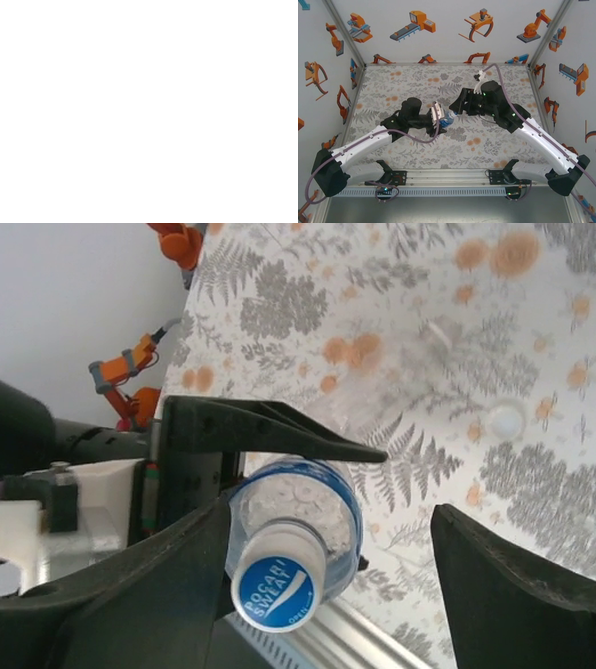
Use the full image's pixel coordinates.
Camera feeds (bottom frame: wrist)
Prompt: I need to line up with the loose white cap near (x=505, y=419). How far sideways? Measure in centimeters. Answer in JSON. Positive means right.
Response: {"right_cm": 15.0}

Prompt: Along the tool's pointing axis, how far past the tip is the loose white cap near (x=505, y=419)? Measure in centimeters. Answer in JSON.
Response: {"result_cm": 19.7}

